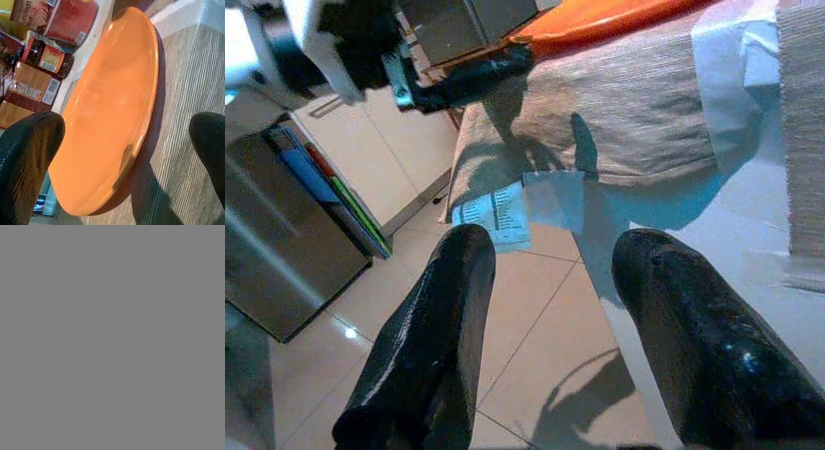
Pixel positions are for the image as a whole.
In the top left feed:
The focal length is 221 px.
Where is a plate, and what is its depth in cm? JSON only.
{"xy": [107, 117], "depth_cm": 22.3}
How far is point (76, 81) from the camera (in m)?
0.397
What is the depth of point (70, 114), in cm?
31.8
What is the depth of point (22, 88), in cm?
49.9
